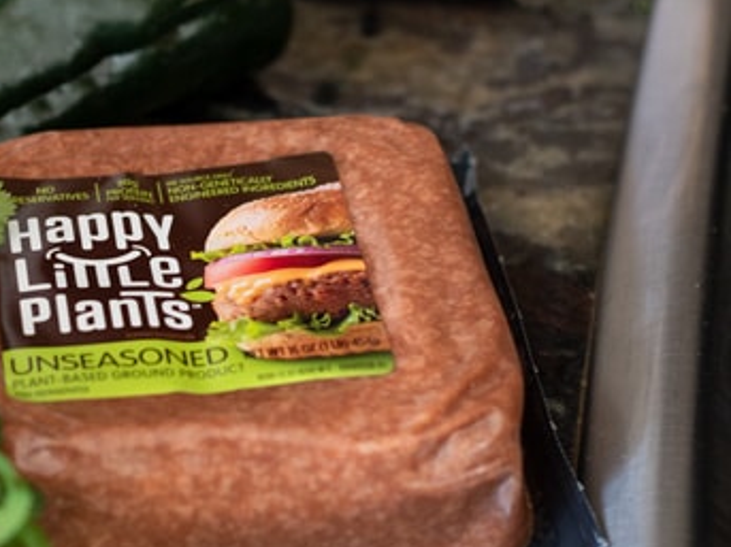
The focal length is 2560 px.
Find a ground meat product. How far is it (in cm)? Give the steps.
Position in the image: (282, 441)
Edge pixels: (18, 467), (512, 343)
Size in pixels = √((512 - 18)² + (467 - 343)²) = 509 px
Physical size ≈ 12.2 cm
Depth = focal length · physical size / size in pixels = 2560 · 12.2 / 509 = 61.4 cm
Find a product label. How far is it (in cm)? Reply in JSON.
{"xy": [186, 282], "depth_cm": 65.0}
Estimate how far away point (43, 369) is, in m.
0.623
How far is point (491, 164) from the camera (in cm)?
78.2
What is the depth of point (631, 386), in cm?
66.9
